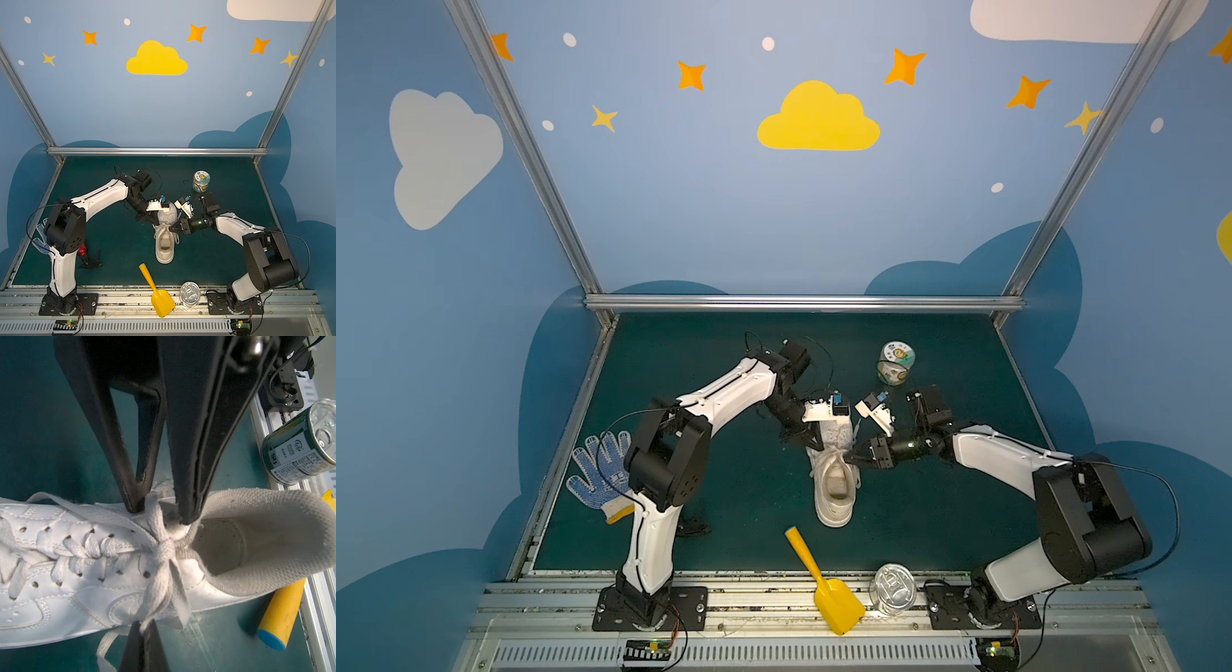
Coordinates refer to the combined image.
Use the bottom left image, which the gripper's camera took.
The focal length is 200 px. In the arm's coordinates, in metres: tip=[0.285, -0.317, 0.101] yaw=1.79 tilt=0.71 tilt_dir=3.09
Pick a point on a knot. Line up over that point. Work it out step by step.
Knot: at (164, 546)
Where the gripper would land: (133, 618)
Offset right in the image ~ 0.009 m
Offset up in the image ~ 0.036 m
Image right, in the arm's axes = (cos(yaw), sin(yaw)) = (cos(1.79), sin(1.79)) = (-0.217, 0.976)
Image up, in the arm's axes = (-sin(yaw), cos(yaw)) = (-0.976, -0.217)
Move = offset right * image right + offset up * image up = 0.009 * (-0.217, 0.976) + 0.036 * (-0.976, -0.217) = (-0.037, 0.001) m
Target = tip + move = (0.285, -0.317) + (-0.037, 0.001) = (0.248, -0.316) m
Distance to move = sqrt((-0.037)**2 + 0.001**2) = 0.037 m
Lined up before the move (within 0.02 m)? 0.037 >= 0.02, so no
